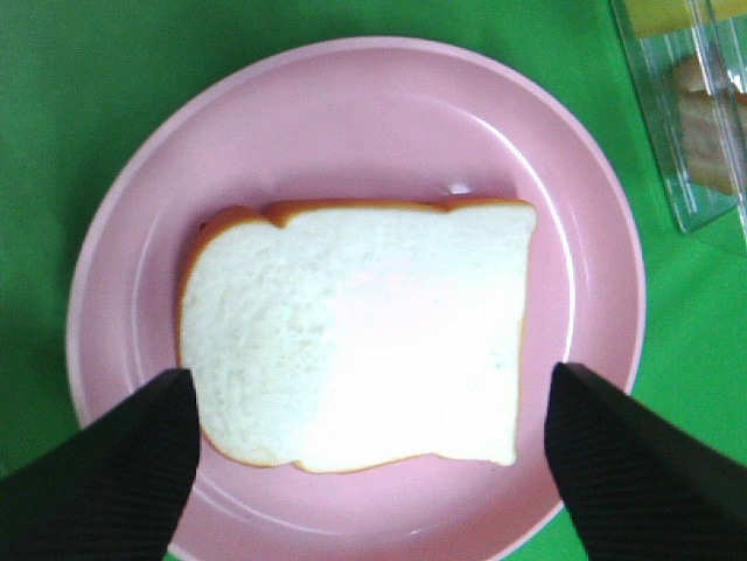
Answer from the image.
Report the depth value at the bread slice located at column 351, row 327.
20.6 cm.
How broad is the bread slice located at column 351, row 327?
12.6 cm.
